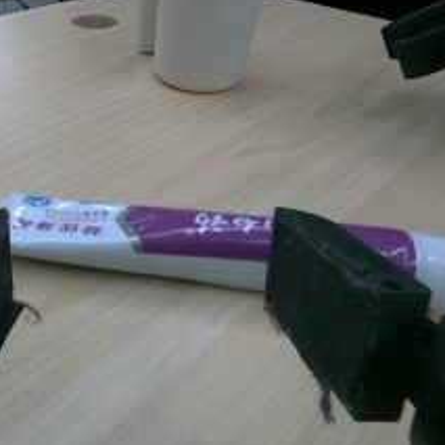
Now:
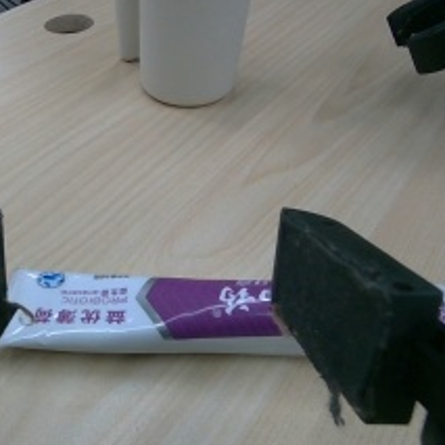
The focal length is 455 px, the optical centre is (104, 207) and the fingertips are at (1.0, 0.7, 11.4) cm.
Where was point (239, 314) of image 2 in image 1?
[211, 235]
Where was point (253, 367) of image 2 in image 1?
[222, 298]
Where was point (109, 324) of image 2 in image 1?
[85, 235]
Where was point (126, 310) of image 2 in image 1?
[103, 226]
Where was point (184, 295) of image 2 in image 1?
[161, 218]
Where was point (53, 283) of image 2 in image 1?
[38, 203]
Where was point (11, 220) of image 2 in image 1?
[12, 159]
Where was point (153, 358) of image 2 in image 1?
[125, 278]
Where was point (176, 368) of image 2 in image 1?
[146, 290]
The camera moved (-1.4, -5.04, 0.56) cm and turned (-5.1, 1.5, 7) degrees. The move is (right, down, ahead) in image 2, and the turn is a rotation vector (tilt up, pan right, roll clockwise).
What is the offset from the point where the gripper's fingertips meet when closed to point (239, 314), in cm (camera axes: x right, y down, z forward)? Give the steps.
Same point in image 1: (211, 235)
Lens distortion: small
Corrected for the turn = (211, 235) rotated by (5.1, -1.5, -7) degrees = (199, 182)
Parallax in y = 182 - 314 = -132 px
Pixels from centre = 182 - 207 = -25 px
Depth = (focal length * move down - pixels from centre * move ahead) / parallax = (455 * (-5.04) - (-25) * 0.56) / (-132) = (-2293.2 - (-14)) / (-132) = -2279.2 / (-132) = 17.3 cm
Right of the camera = (x - centre x) * depth / focal length = (239 - 104) * 17.3 / 455 = 5.1 cm
Down from the camera = (y - centre y) * depth / focal length = (314 - 207) * 17.3 / 455 = 4.1 cm
From the fingertips = (right, down, depth) - fingertips = (5.1, 4.1, 17.3) - (1.0, 0.7, 11.4) = (4.1, 3.4, 5.9) cm
Between the fingers? no
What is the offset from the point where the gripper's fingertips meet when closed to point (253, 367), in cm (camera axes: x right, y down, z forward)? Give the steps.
Same point in image 1: (222, 298)
Lens distortion: small
Corrected for the turn = (222, 298) rotated by (5.1, -1.5, -7) degrees = (216, 242)
Parallax in y = 242 - 367 = -125 px
Pixels from centre = 242 - 207 = 35 px
Depth = (focal length * move down - pixels from centre * move ahead) / parallax = (455 * (-5.04) - 35 * 0.56) / (-125) = (-2293.2 - 19.6) / (-125) = -2312.8 / (-125) = 18.5 cm
Right of the camera = (x - centre x) * depth / focal length = (253 - 104) * 18.5 / 455 = 6.1 cm
Down from the camera = (y - centre y) * depth / focal length = (367 - 207) * 18.5 / 455 = 6.5 cm
From the fingertips = (right, down, depth) - fingertips = (6.1, 6.5, 18.5) - (1.0, 0.7, 11.4) = (5.1, 5.8, 7.1) cm
Between the fingers? no
